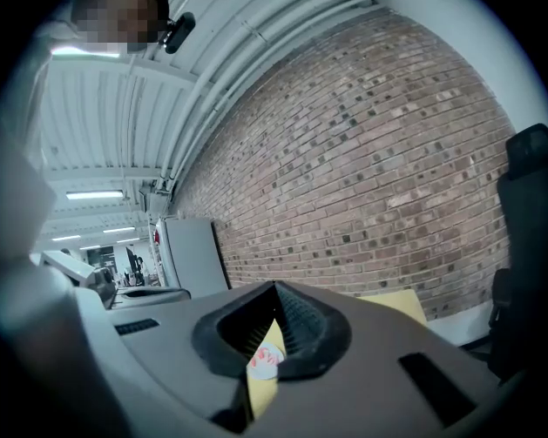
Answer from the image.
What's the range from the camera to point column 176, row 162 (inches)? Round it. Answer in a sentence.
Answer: In this image, the depth of point column 176, row 162 is roughly 65 in.
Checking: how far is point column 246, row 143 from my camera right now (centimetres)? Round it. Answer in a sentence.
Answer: The estimated depth of point column 246, row 143 from the camera is 106 cm.
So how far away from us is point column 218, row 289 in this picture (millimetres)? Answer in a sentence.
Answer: From the viewpoint of this photo, point column 218, row 289 is 1299 mm away.
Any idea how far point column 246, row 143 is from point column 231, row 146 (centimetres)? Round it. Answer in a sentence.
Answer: The actual distance between point column 246, row 143 and point column 231, row 146 is close to 25 cm.
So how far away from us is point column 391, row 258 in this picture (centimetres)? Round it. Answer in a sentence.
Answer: The camera is separated from point column 391, row 258 by 52 cm.
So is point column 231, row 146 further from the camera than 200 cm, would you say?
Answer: No.
